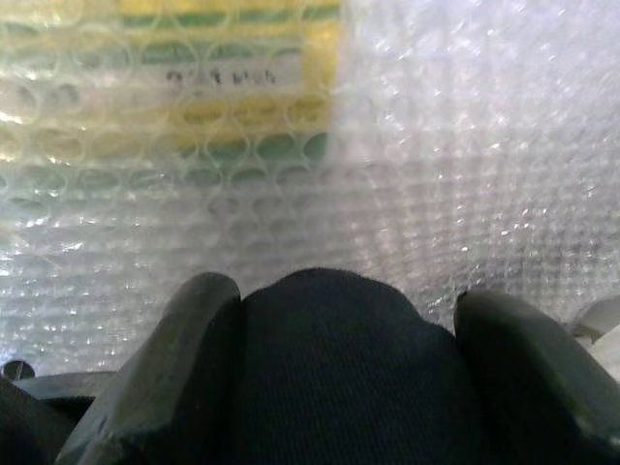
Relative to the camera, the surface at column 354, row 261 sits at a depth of 0.129 meters.
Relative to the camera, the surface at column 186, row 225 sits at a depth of 0.102 meters.
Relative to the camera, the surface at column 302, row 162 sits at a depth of 0.097 meters.
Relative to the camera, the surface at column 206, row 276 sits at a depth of 0.104 meters.
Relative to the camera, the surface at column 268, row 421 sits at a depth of 0.067 meters.
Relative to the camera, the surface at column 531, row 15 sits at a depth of 0.092 meters.
